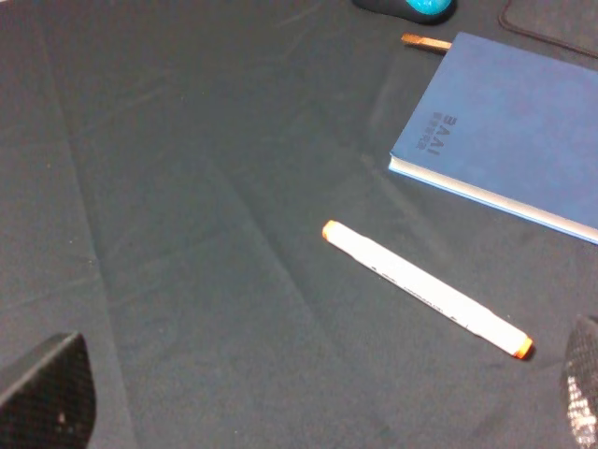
* **far object the point at (133,165) vs the pen at (425,291):** point at (133,165)
* **more distant: the point at (82,84) or the point at (578,415):** point at (82,84)
* **the point at (351,421) depth (metres):** 0.34
* **the point at (124,398) z distance from camera (metres):** 0.11
* **the pen at (425,291) ↔ the point at (133,165) distance (metres):** 0.26
* **the point at (541,377) camera depth (metres):** 0.10
* **point-to-point distance the point at (351,421)–the point at (527,431) (metres):** 0.24
